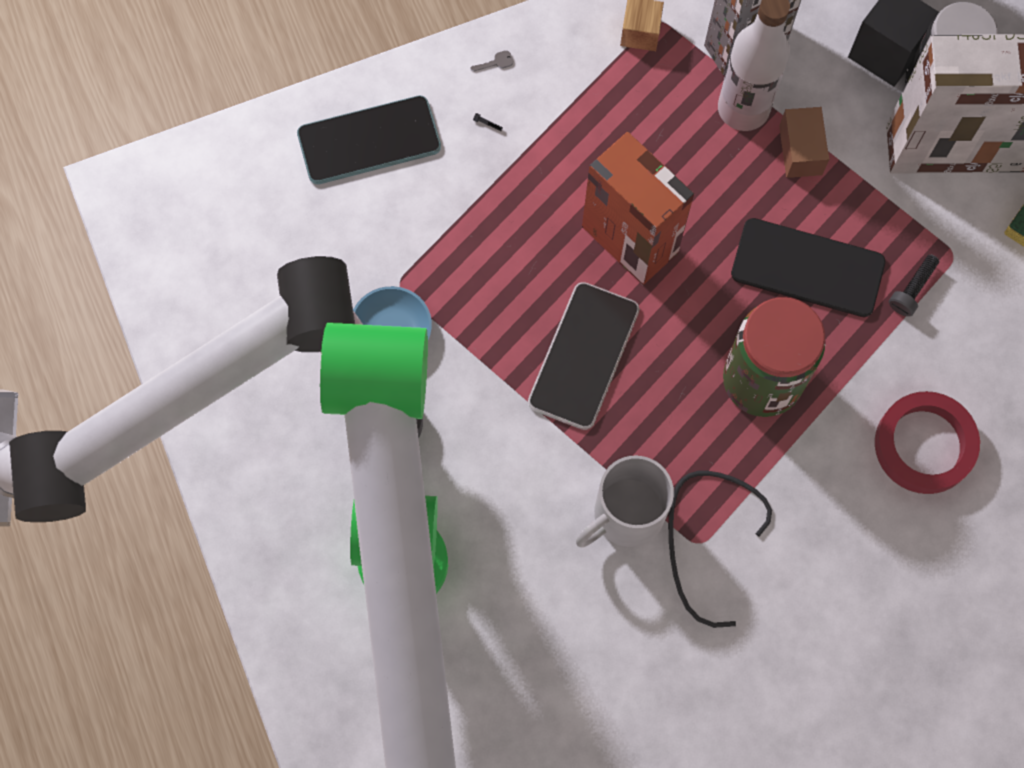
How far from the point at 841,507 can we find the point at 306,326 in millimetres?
678

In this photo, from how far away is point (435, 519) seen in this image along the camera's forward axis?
1.647 meters

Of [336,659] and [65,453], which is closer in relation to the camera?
[65,453]

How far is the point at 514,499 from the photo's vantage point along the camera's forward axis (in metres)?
1.832

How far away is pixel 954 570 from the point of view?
1.814m

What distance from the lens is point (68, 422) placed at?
2800 millimetres

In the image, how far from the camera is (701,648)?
5.866 feet

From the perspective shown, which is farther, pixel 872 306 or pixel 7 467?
pixel 872 306

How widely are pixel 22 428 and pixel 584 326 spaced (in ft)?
4.176

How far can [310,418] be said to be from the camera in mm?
1857

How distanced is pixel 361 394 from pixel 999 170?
94.5 cm

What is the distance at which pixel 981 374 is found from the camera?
73.90 inches

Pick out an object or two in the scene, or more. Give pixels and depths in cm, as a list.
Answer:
- block (804, 142): 190.9 cm
- mug (630, 502): 182.8 cm

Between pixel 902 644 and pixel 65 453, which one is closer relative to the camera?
pixel 65 453

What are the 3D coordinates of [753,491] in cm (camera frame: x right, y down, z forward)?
(25.7, 11.4, 183.2)

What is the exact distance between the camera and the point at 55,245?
9.480 feet

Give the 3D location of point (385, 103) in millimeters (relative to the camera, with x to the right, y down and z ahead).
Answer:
(-144, -319, 1959)

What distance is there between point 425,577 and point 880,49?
92.5 centimetres
